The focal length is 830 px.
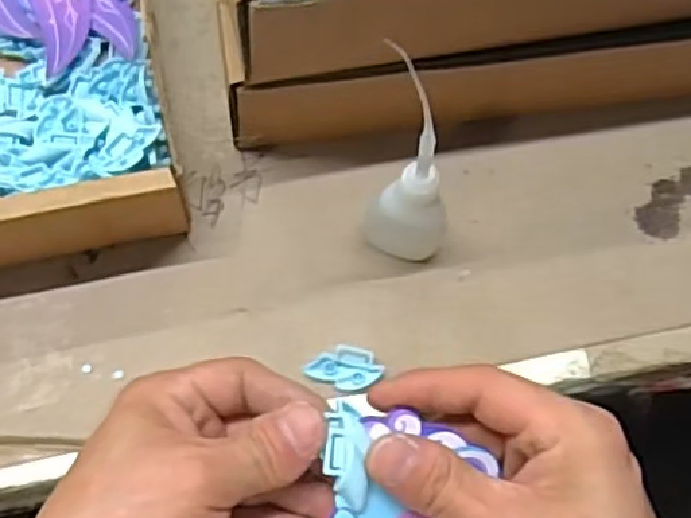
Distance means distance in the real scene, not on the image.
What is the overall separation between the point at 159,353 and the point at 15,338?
2.64 inches

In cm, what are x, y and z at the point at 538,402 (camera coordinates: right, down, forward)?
(6.3, 4.8, 28.7)

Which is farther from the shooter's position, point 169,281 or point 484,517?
point 169,281

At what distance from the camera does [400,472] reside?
28.5cm

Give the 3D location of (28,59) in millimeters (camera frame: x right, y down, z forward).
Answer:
(-162, -102, 408)

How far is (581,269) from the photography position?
0.40 m

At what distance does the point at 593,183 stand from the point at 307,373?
0.17 metres

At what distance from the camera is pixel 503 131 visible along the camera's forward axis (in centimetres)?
43.4

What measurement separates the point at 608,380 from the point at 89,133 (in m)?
0.26

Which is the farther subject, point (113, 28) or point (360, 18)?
point (113, 28)

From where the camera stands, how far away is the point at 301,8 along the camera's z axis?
12.39 inches

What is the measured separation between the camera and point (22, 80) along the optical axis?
40.2 centimetres

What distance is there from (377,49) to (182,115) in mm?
118

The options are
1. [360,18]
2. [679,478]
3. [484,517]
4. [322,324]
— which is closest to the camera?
[484,517]

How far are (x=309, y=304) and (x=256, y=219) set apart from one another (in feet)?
0.17

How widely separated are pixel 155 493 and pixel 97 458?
0.079 ft

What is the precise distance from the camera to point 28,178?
36.5 cm

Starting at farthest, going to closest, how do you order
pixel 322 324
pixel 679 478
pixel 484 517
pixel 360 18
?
pixel 679 478
pixel 322 324
pixel 360 18
pixel 484 517

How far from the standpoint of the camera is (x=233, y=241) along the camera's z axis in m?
0.39

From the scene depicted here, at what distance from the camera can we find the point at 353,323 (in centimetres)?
37.7

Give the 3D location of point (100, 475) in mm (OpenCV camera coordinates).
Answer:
(-80, 70, 261)

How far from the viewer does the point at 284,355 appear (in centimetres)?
36.9

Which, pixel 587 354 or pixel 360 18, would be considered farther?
pixel 587 354
